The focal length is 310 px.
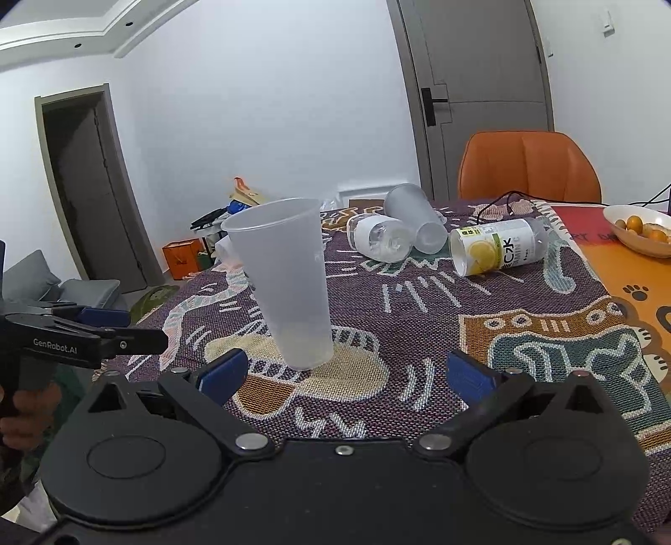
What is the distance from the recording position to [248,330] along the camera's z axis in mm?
378

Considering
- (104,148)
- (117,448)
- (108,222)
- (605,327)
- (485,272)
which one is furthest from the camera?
(108,222)

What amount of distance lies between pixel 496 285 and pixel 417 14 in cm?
185.6

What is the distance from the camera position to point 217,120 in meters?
1.948

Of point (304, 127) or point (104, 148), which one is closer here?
point (304, 127)

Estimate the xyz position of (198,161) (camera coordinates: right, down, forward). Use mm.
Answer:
(-1139, -921, 2137)

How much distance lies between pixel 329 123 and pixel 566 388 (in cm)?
202.2

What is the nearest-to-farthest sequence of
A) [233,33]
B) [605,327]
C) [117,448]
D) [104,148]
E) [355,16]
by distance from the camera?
[117,448], [605,327], [355,16], [233,33], [104,148]

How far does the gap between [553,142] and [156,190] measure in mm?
2859

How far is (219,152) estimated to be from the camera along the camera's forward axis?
2067 mm

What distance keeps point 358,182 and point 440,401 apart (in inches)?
73.51

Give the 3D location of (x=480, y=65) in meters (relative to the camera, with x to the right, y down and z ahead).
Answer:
(0.792, -1.241, 1.377)

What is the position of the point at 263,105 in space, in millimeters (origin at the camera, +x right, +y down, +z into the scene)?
(-540, -1174, 1833)

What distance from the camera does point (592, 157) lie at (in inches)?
40.28

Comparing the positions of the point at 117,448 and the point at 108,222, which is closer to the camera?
the point at 117,448

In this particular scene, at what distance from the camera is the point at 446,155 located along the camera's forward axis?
5.585 feet

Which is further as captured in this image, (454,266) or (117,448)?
(454,266)

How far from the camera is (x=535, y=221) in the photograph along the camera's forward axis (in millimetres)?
357

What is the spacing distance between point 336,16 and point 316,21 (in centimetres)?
12.8

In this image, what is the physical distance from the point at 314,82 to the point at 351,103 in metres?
0.281

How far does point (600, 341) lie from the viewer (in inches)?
8.71

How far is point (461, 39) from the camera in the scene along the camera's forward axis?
4.363 feet

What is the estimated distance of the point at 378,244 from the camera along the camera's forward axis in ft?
1.455
